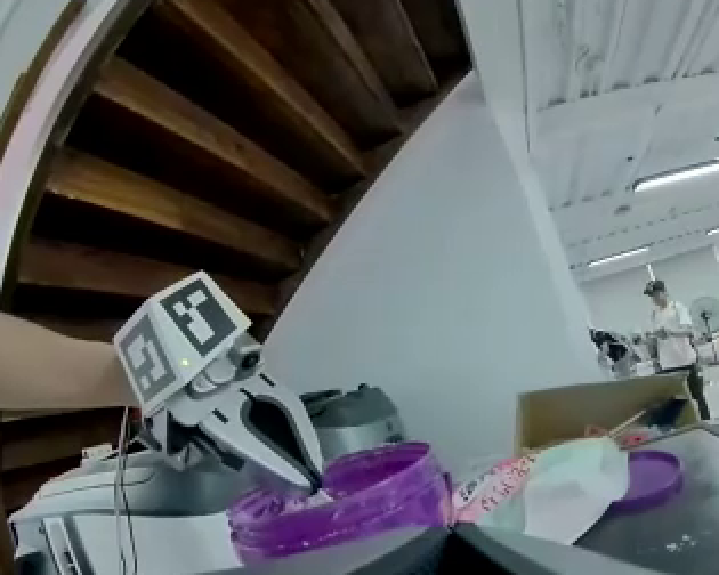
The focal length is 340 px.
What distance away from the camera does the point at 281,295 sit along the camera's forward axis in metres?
1.890

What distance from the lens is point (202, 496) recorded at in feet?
1.464

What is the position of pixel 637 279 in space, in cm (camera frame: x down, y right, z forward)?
(-22.9, 321.2, 322.3)

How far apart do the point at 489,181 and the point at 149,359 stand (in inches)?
64.39

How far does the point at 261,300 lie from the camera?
184.4cm

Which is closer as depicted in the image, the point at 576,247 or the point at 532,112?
the point at 532,112

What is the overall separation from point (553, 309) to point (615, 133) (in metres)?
2.084

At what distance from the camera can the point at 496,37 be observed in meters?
1.326

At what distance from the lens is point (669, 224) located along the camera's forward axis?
304.7 cm

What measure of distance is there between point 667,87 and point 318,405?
3.003m

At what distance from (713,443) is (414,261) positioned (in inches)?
55.44

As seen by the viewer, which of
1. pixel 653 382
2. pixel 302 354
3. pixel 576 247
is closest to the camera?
pixel 653 382

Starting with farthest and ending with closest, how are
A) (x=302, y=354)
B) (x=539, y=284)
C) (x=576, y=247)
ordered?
(x=576, y=247) → (x=302, y=354) → (x=539, y=284)

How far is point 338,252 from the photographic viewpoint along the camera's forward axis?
1796 mm

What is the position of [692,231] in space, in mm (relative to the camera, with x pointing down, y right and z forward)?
(-889, 3849, 2930)

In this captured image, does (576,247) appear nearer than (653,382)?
No

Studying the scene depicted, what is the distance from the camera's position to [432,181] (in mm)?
1669

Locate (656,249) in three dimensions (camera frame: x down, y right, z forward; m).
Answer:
(-0.619, 3.445, 3.167)

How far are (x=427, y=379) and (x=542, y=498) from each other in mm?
1267

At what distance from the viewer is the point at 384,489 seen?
185mm

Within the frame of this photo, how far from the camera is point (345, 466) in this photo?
1.044 ft

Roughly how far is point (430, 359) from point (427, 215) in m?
0.687

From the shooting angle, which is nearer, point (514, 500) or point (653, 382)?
point (514, 500)
